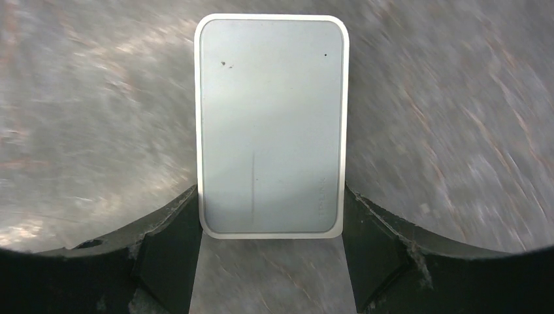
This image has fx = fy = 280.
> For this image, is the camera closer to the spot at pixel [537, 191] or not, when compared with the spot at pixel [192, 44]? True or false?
False.
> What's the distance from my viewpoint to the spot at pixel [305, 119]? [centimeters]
13 centimeters.
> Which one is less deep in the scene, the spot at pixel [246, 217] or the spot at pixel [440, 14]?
The spot at pixel [246, 217].
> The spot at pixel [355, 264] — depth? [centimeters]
12 centimeters.
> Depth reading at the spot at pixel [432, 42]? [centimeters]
16 centimeters.
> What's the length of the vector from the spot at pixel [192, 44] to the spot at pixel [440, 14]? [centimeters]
14 centimeters.
